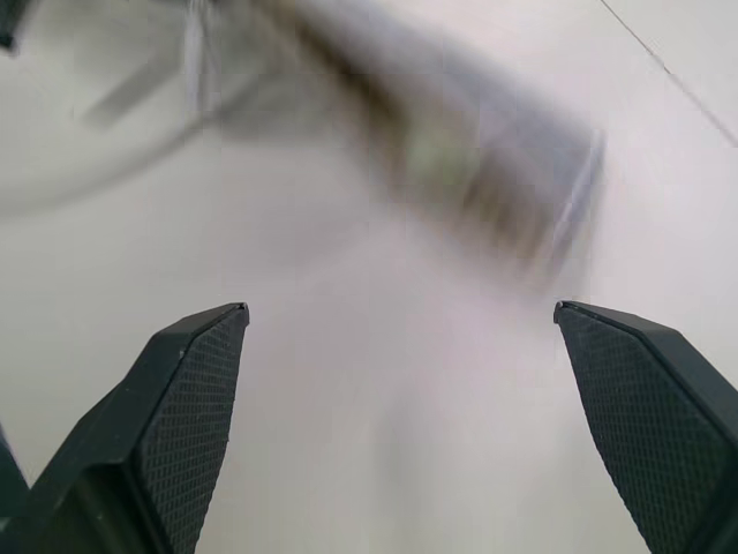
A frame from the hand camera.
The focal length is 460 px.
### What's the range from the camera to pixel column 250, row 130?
217 mm

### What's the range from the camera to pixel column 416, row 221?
211 mm

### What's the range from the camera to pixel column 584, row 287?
201 mm

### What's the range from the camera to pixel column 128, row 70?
216 mm

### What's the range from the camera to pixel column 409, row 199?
214 mm

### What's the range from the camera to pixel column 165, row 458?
63 mm

